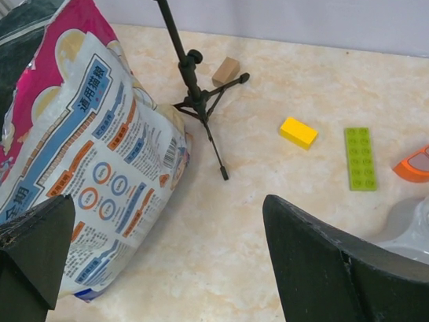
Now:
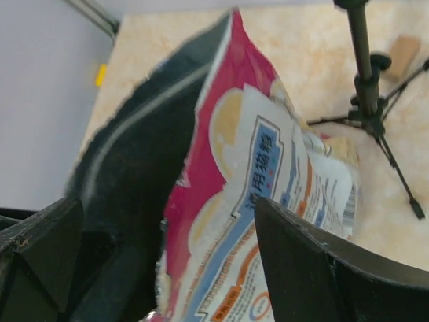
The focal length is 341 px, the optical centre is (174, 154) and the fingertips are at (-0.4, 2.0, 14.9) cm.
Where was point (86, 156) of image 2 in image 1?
out of view
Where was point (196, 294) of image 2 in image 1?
[35, 163]
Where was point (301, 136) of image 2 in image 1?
[131, 85]
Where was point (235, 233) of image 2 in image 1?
[69, 125]
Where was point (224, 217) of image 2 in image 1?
[61, 107]
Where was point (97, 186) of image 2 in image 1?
out of view
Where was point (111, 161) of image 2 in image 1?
out of view
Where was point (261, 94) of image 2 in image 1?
[100, 41]
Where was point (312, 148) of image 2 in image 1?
[142, 101]
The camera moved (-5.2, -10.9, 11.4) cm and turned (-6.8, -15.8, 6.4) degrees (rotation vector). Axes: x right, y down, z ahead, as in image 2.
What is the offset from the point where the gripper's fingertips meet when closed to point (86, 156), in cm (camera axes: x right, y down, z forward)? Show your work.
Same point in image 1: out of view, so can't triangulate
Depth by eye ≈ 21.0 cm
Right of the camera = (x − centre x) × depth / focal length = (86 − 174) × 21.0 / 341 = -5.4 cm
Down from the camera = (y − centre y) × depth / focal length = (156 − 154) × 21.0 / 341 = 0.1 cm
Offset = (right, down, depth) − fingertips = (-5.4, 0.1, 21.0) − (-0.4, 2.0, 14.9) = (-5.0, -1.9, 6.1) cm
Would closing now pinch that exact spot? no
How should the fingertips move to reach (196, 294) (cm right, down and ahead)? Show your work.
Same point in image 1: (35, 163)
Lens distortion: small
Without the rotation = (35, 163) rotated by (6.8, 15.8, -6.4) degrees = (135, 132)
Parallax in y = 132 − 294 = -162 px
Pixels from centre = 132 − 154 = -22 px
Depth = (focal length × move down − pixels from centre × move ahead) / parallax = (341 × (-10.9) − (-22) × 11.4) / (-162) = (-3716.9 − (-250.8)) / (-162) = -3466.1 / (-162) = 21.4 cm
Right of the camera = (x − centre x) × depth / focal length = (196 − 174) × 21.4 / 341 = 1.4 cm
Down from the camera = (y − centre y) × depth / focal length = (294 − 154) × 21.4 / 341 = 8.8 cm
Offset = (right, down, depth) − fingertips = (1.4, 8.8, 21.4) − (-0.4, 2.0, 14.9) = (1.8, 6.8, 6.5) cm
Would closing now pinch that exact spot? no
